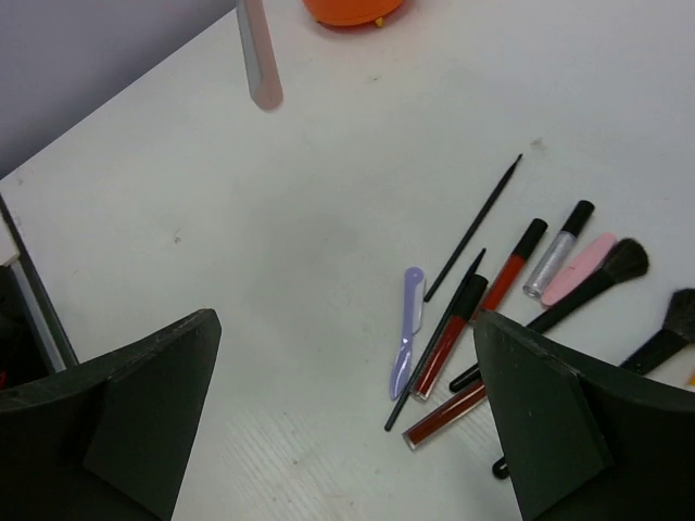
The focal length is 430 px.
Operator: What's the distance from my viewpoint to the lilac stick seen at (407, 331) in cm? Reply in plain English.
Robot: Estimated at 32.5 cm.
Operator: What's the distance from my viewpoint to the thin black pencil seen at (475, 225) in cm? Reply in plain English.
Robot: Estimated at 35.6 cm.
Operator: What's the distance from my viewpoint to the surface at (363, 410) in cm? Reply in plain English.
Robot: Estimated at 30.9 cm.
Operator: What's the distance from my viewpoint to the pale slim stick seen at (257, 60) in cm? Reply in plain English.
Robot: Estimated at 19.5 cm.
